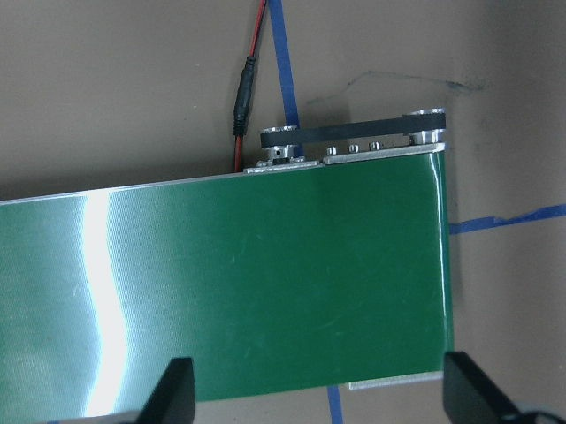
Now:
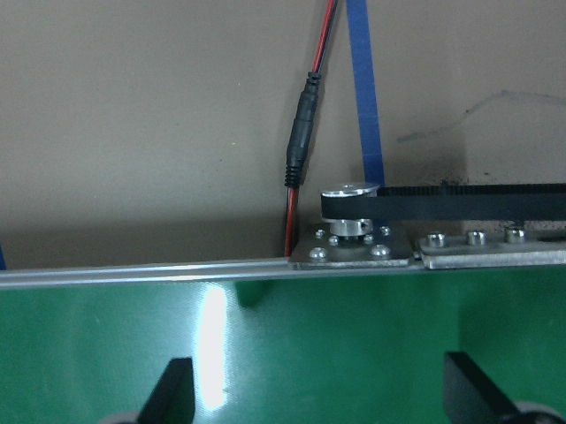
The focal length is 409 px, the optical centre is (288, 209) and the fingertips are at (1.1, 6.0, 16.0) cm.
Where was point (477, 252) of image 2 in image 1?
[353, 153]
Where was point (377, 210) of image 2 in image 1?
[297, 138]
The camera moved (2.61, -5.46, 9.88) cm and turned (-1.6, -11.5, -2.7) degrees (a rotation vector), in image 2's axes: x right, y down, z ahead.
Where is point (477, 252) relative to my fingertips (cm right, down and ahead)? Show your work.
Same point in image 1: (353, 153)
Lens distortion: small
Corrected for the turn = (353, 153) rotated by (1.6, 11.5, 2.7) degrees = (445, 143)
Parallax in y = 143 − 252 = -109 px
Pixels from centre = 143 − 209 = -66 px
Depth = (focal length × move down − pixels from centre × move ahead) ÷ parallax = (409 × (-5.46) − (-66) × 9.88) ÷ (-109) = (-2233.14 − (-652.08)) ÷ (-109) = -1581.06 ÷ (-109) = 14.5 cm
Right of the camera = (x − centre x) × depth ÷ focal length = (477 − 288) × 14.5 ÷ 409 = 6.7 cm
Down from the camera = (y − centre y) × depth ÷ focal length = (252 − 209) × 14.5 ÷ 409 = 1.5 cm
From the fingertips = (right, down, depth) − fingertips = (6.7, 1.5, 14.5) − (1.1, 6.0, 16.0) = (5.6, -4.5, -1.5) cm
Is that point where the fingertips would close? no
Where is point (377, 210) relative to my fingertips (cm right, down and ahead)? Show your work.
Same point in image 1: (297, 138)
Lens distortion: small
Corrected for the turn = (297, 138) rotated by (1.6, 11.5, 2.7) degrees = (385, 127)
Parallax in y = 127 − 210 = -83 px
Pixels from centre = 127 − 209 = -82 px
Depth = (focal length × move down − pixels from centre × move ahead) ÷ parallax = (409 × (-5.46) − (-82) × 9.88) ÷ (-83) = (-2233.14 − (-810.16)) ÷ (-83) = -1422.98 ÷ (-83) = 17.1 cm
Right of the camera = (x − centre x) × depth ÷ focal length = (377 − 288) × 17.1 ÷ 409 = 3.7 cm
Down from the camera = (y − centre y) × depth ÷ focal length = (210 − 209) × 17.1 ÷ 409 = 0.0 cm
From the fingertips = (right, down, depth) − fingertips = (3.7, 0.0, 17.1) − (1.1, 6.0, 16.0) = (2.6, -6.0, 1.1) cm
Is that point where the fingertips would close? no
